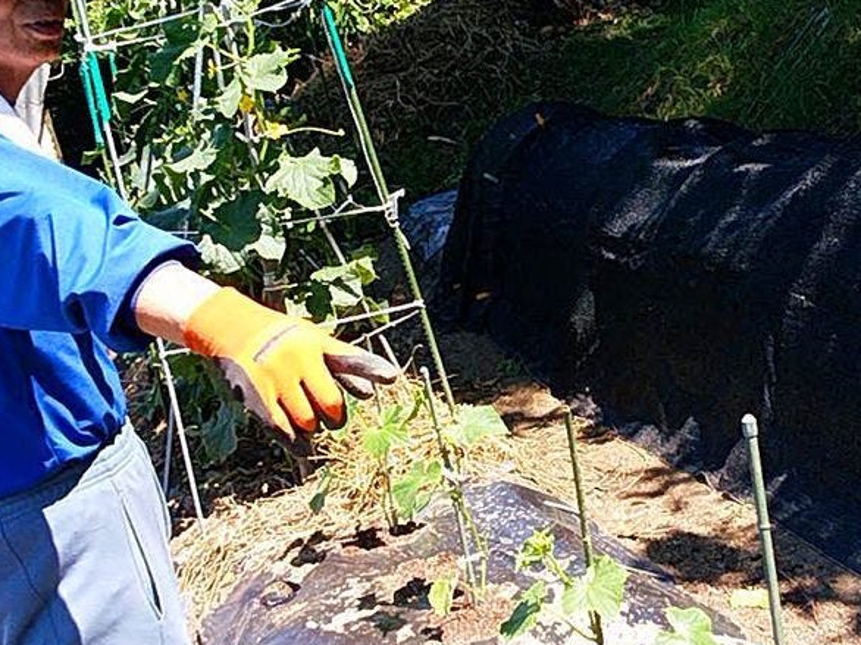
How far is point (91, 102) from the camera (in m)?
3.75
